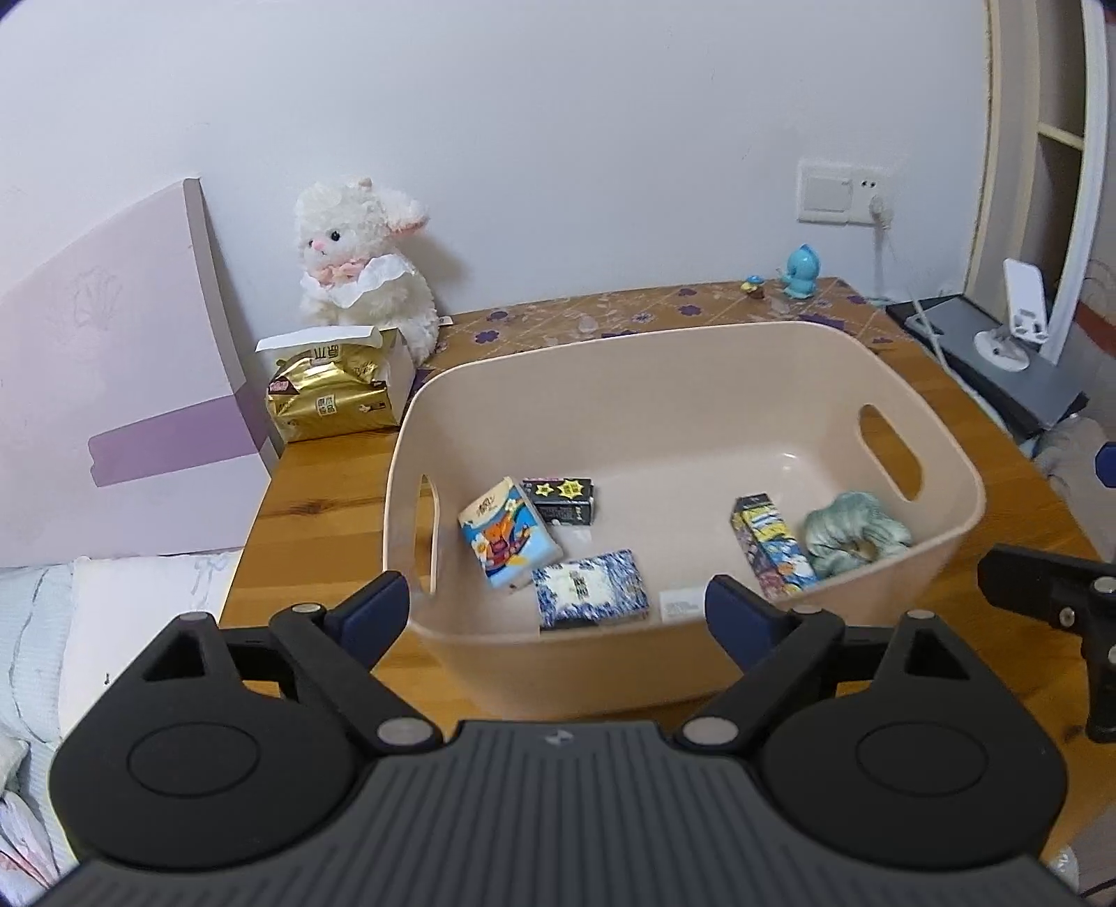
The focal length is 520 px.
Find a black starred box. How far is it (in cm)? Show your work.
Pixel: (559, 499)
Opposite edges: (557, 478), (557, 525)
Apparent size = 525 - 478 = 47 px
True size: about 3.2 cm
Distance = focal length * true size / apparent size = 520 * 3.2 / 47 = 35.4 cm
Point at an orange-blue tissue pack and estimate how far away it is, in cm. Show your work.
Pixel: (508, 534)
Opposite edges: (475, 555), (540, 516)
Apparent size = sqrt((540 - 475)^2 + (555 - 516)^2) = 76 px
True size: about 4.8 cm
Distance = focal length * true size / apparent size = 520 * 4.8 / 76 = 32.8 cm
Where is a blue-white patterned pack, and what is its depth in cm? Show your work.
Pixel: (592, 589)
Opposite edges: (538, 602), (643, 582)
Apparent size = sqrt((643 - 538)^2 + (602 - 582)^2) = 107 px
True size: about 6.2 cm
Distance = focal length * true size / apparent size = 520 * 6.2 / 107 = 30.1 cm
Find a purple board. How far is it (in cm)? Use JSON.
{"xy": [118, 411], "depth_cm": 56.3}
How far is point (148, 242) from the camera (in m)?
0.469
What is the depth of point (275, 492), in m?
0.434
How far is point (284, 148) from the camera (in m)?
0.484
